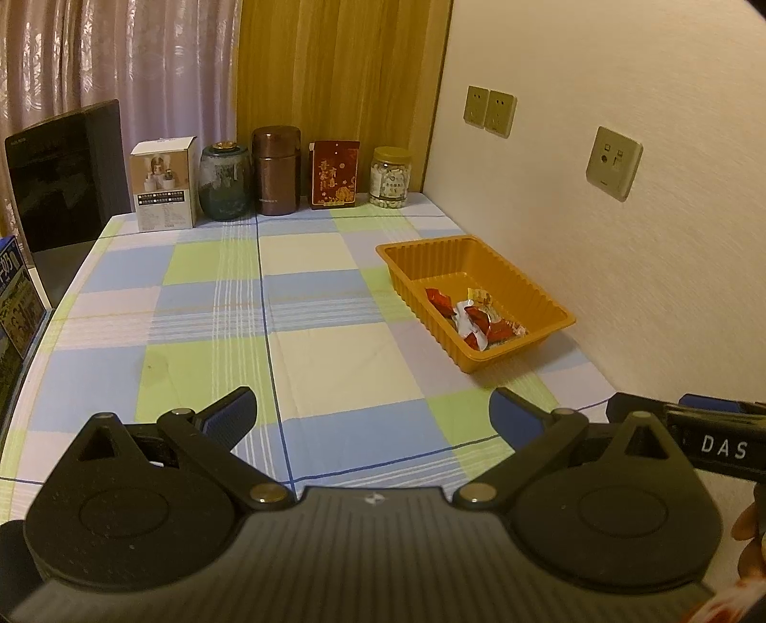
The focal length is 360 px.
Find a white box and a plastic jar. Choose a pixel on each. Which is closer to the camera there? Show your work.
White box: at (163, 165), depth ~ 60.1 cm
Plastic jar: at (392, 163), depth ~ 80.5 cm
Comparison: 60.1 < 80.5
Closer: white box
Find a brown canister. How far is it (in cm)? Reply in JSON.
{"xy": [275, 144], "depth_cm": 69.3}
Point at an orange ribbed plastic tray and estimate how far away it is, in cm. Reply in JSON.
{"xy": [453, 264], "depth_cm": 64.5}
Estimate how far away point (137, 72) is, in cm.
107.8
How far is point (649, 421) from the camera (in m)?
0.074
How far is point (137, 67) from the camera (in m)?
1.062
